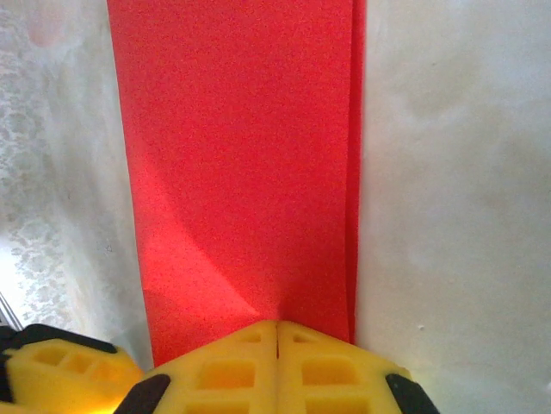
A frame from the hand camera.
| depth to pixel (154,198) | 128 millimeters |
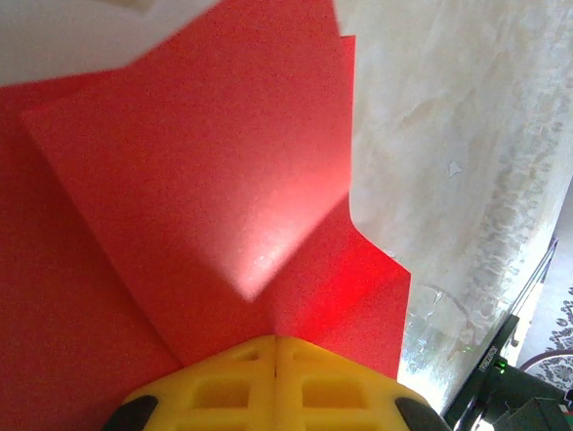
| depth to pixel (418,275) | 161 millimeters |
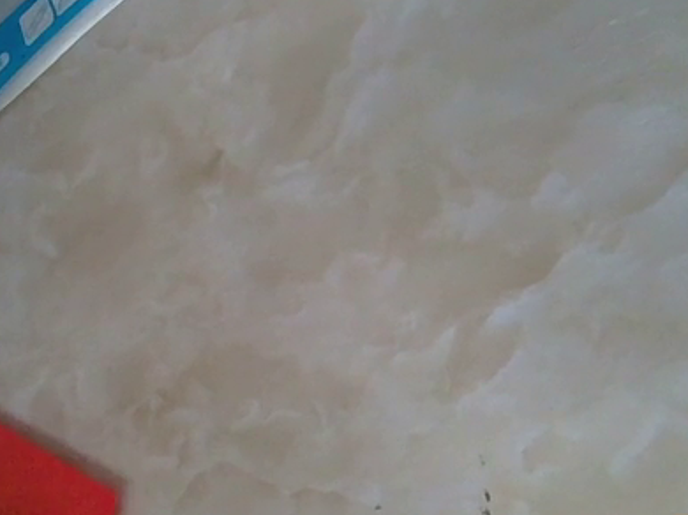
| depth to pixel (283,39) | 239 millimeters |
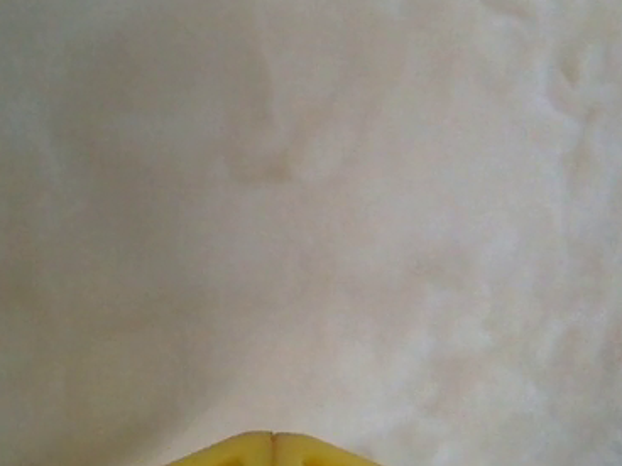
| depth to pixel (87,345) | 81 millimeters |
